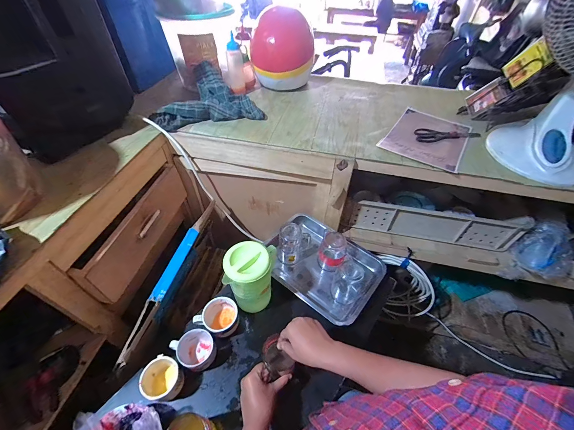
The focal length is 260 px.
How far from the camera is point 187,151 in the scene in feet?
2.692

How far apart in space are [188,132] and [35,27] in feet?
1.182

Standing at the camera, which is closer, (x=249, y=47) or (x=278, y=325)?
(x=278, y=325)

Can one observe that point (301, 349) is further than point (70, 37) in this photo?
No

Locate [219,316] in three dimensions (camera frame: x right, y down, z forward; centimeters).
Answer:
(-18.1, 27.4, 69.6)

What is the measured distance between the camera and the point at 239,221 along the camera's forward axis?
1033 mm

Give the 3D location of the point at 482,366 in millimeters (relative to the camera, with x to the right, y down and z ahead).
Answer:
(981, 758, 1293)

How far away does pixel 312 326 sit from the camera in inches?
19.36

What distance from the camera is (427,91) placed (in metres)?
0.995

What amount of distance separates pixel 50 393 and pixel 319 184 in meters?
0.856

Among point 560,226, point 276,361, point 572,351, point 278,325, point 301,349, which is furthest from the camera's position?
point 572,351

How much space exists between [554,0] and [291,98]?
0.681 m

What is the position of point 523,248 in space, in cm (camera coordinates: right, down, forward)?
(79.8, 11.3, 87.0)

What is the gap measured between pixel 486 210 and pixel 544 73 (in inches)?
19.64

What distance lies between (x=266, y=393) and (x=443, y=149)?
0.775 m

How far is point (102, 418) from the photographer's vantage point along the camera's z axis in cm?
51.3

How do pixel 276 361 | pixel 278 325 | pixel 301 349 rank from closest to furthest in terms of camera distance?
pixel 301 349 → pixel 276 361 → pixel 278 325

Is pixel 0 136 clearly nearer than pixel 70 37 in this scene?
Yes

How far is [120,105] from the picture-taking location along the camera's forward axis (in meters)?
0.740

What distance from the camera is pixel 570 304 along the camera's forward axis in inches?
49.25

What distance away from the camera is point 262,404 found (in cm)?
47.9

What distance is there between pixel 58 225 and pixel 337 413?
2.047 feet

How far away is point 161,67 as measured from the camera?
108.1cm
